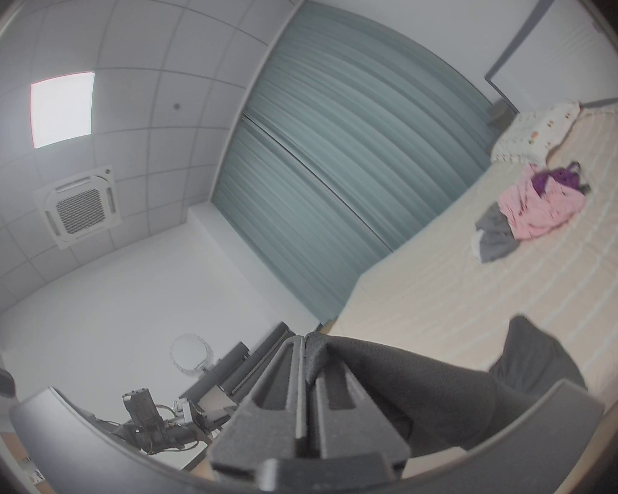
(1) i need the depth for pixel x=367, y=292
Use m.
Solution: 1.31 metres
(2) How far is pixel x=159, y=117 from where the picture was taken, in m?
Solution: 1.28 metres
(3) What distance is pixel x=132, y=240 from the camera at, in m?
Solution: 2.14 metres
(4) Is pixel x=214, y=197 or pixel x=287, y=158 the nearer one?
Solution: pixel x=287, y=158
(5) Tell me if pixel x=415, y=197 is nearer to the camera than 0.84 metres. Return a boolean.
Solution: false
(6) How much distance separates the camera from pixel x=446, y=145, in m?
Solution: 1.25 metres
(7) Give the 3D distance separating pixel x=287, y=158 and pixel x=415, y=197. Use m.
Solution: 1.45 metres
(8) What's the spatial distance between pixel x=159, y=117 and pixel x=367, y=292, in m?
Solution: 2.55 metres
